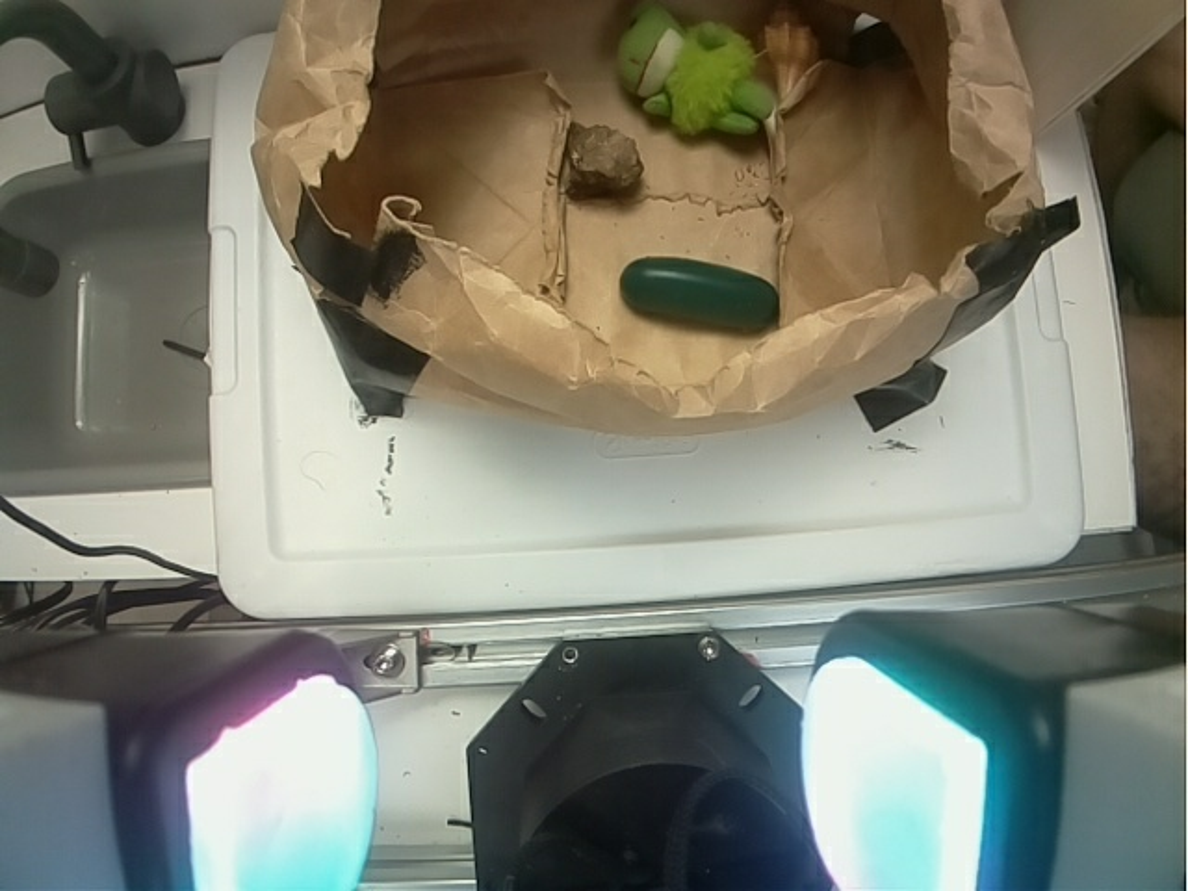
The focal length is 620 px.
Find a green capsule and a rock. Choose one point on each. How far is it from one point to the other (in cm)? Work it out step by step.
Green capsule: at (698, 294), depth ≈ 27.3 cm
Rock: at (602, 164), depth ≈ 28.1 cm
Difference across the image ≈ 7.6 cm
Depth difference = 28.1 - 27.3 = 0.8 cm
Distance = √(difference across the image² + depth difference²) = √(7.6² + 0.8²) = 7.6 cm
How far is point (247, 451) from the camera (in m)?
0.29
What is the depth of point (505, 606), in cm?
28.4
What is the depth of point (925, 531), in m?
0.28
